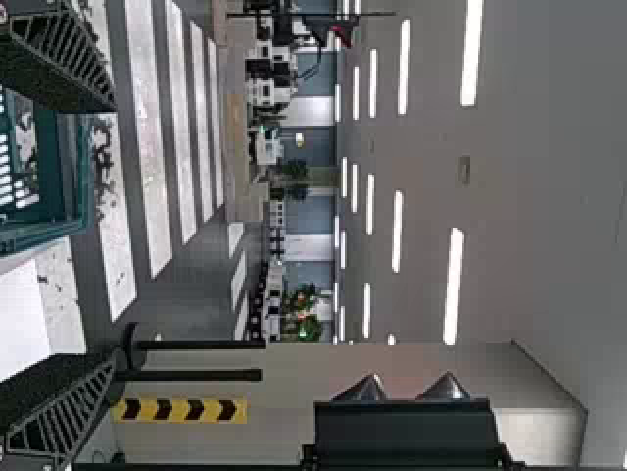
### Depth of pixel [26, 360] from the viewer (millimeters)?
approximately 521 mm

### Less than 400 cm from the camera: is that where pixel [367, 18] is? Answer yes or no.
no

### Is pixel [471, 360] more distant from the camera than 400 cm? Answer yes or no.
no

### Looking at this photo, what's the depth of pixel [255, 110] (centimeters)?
approximately 937.8 cm

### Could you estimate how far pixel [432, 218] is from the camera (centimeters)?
approximately 501.7 cm

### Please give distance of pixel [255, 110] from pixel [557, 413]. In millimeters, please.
approximately 8299 mm

